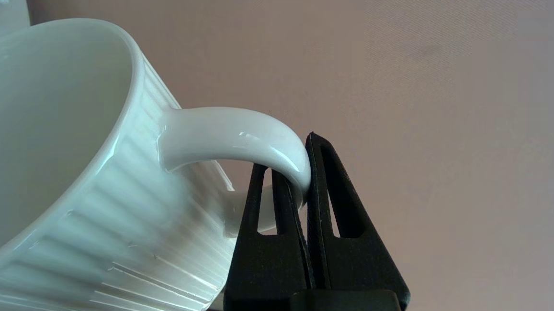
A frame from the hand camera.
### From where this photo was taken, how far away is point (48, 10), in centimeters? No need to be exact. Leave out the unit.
28

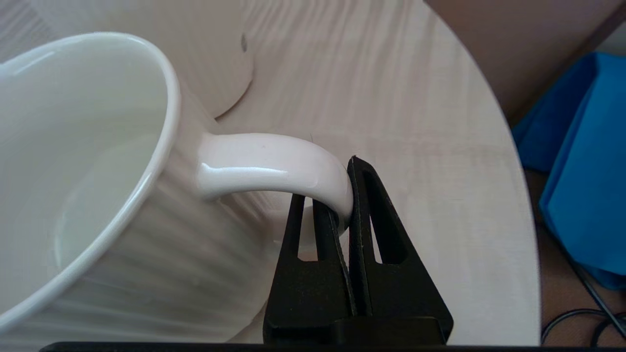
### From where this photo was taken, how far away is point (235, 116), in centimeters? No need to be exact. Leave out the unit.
20

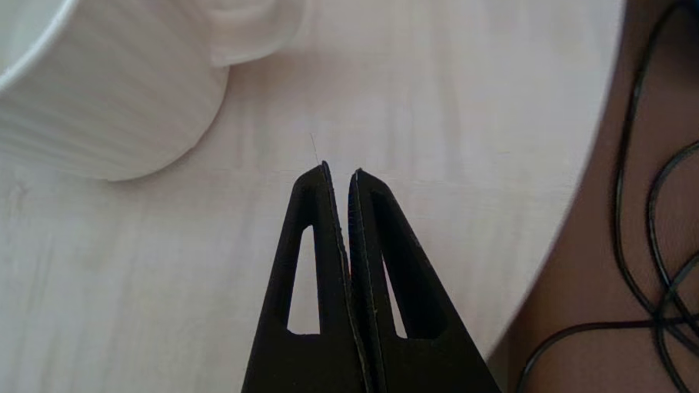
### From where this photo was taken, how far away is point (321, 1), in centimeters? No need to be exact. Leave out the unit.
19

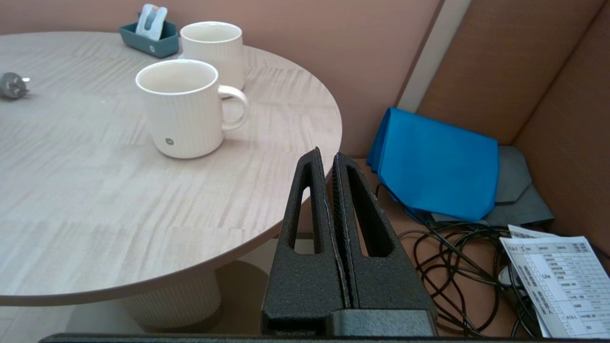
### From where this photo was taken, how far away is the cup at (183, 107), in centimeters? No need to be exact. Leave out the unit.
33

